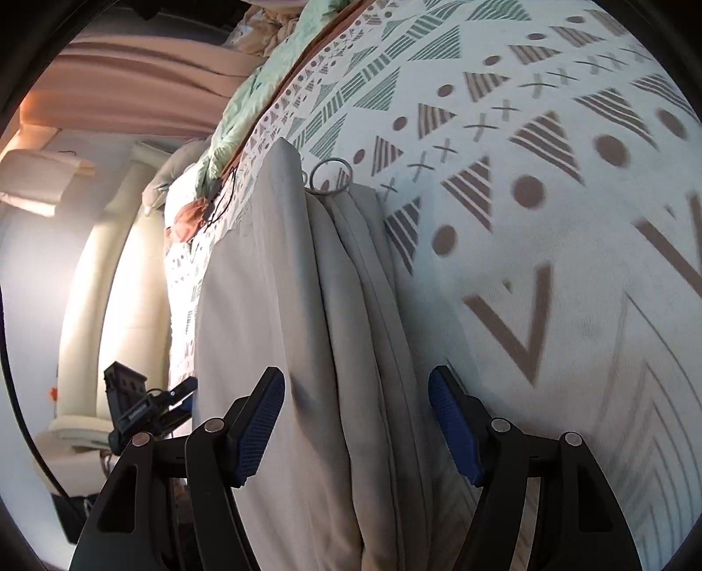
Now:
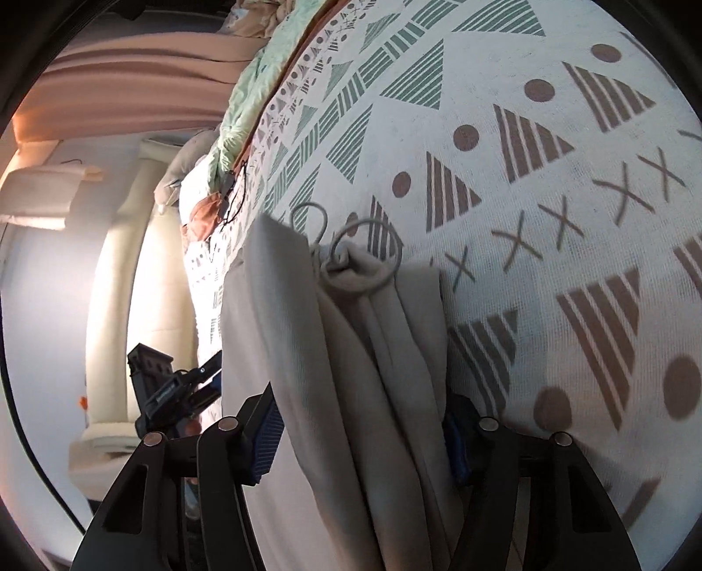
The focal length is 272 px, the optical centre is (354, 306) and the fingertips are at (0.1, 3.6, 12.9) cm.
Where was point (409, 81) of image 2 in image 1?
[373, 95]
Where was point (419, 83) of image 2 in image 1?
[379, 96]
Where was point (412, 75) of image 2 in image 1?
[376, 92]
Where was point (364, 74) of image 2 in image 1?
[344, 92]
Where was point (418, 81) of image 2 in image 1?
[379, 95]
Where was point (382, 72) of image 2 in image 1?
[357, 91]
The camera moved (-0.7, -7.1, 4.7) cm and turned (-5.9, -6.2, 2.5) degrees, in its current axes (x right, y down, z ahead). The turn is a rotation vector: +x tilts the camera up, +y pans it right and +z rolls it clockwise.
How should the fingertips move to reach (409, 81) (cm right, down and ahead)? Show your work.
Same point in image 1: (373, 95)
Lens distortion: too large to triangulate
Depth ≈ 12.0 cm
Right of the camera ≈ 3.3 cm
Down from the camera ≈ -13.6 cm
Offset = (right, down, depth) - fingertips = (3.3, -13.6, 12.0) - (0.1, 3.6, 12.9) = (3.2, -17.2, -0.9) cm
Is that point where the fingertips would close? no
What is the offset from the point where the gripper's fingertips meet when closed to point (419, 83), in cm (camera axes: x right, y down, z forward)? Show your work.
Same point in image 1: (379, 96)
Lens distortion: too large to triangulate
Depth ≈ 11.4 cm
Right of the camera ≈ 3.7 cm
Down from the camera ≈ -12.8 cm
Offset = (right, down, depth) - fingertips = (3.7, -12.8, 11.4) - (0.1, 3.6, 12.9) = (3.6, -16.4, -1.5) cm
Is that point where the fingertips would close? no
